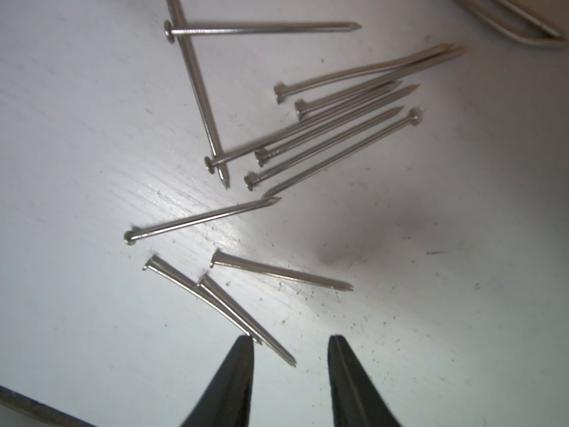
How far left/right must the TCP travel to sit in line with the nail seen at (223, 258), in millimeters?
Probably 34 mm to the left.
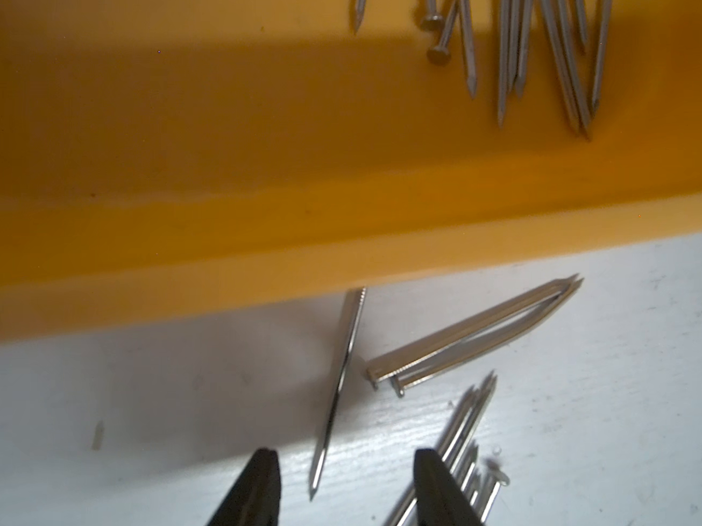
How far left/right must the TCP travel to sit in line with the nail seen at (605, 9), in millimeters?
Probably 80 mm to the right.
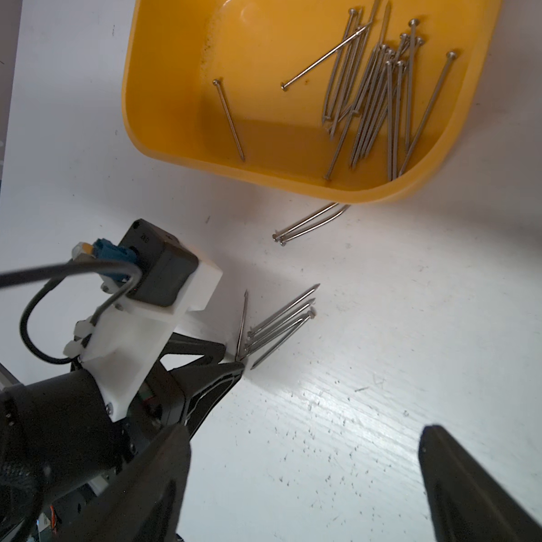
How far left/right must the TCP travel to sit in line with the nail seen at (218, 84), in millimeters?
Probably 76 mm to the left.
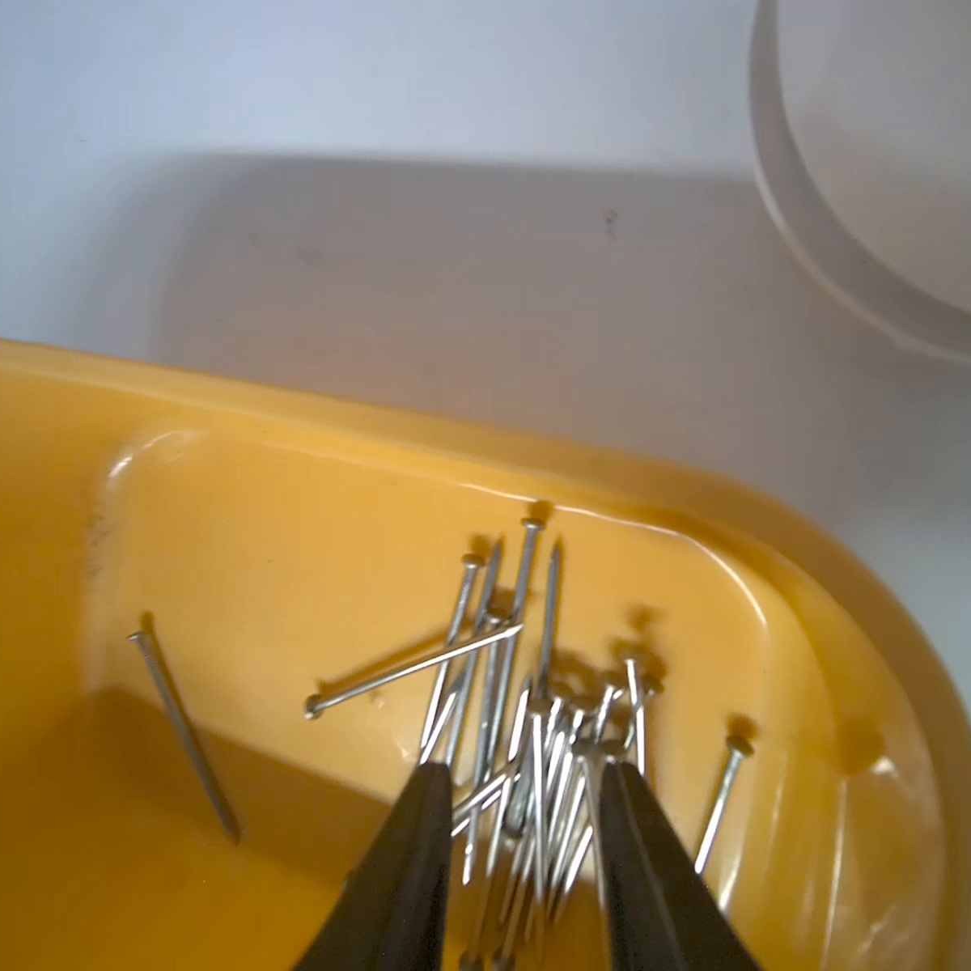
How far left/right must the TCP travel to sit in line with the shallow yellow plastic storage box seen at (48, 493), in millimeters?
Probably 144 mm to the left.
